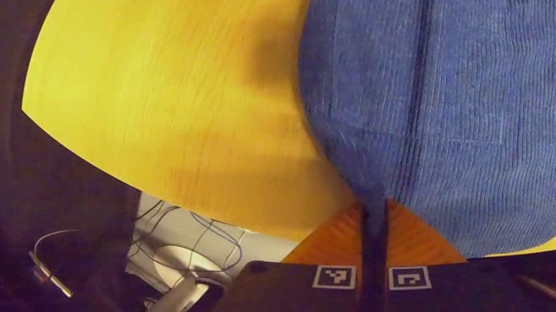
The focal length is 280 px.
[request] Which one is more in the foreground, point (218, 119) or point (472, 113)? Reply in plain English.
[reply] Point (472, 113), I think.
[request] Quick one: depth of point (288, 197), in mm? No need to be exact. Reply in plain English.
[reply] I'd estimate 166 millimetres.
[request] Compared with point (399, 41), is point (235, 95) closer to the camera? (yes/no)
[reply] No.
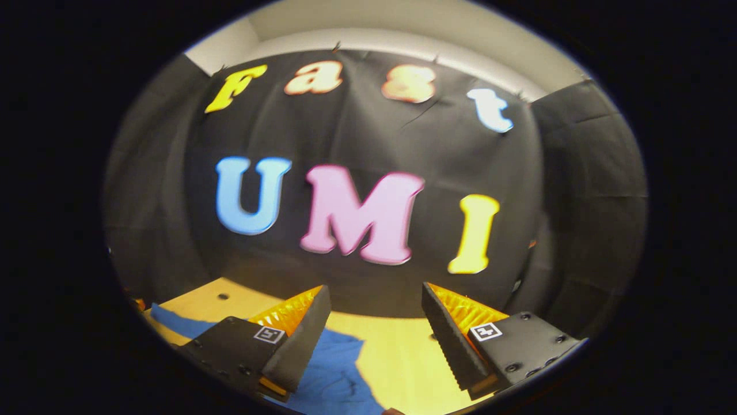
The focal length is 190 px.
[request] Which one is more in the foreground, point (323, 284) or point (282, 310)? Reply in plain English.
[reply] Point (282, 310), I think.
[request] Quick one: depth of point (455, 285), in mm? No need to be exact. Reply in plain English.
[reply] I'd estimate 598 millimetres.
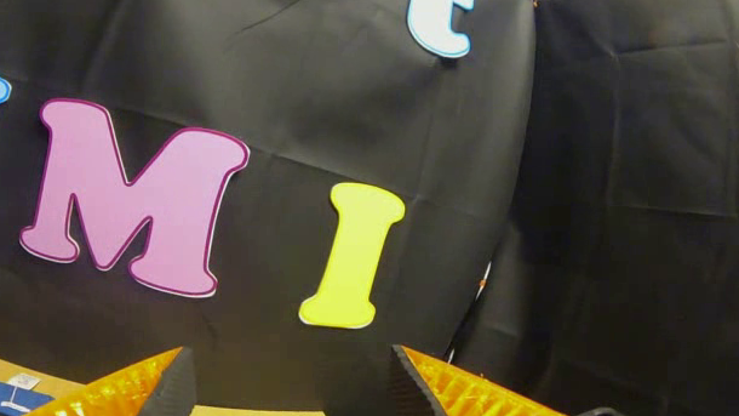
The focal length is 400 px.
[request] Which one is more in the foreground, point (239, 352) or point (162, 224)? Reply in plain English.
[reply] Point (162, 224), I think.
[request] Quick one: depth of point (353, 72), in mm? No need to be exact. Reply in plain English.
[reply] I'd estimate 714 millimetres.
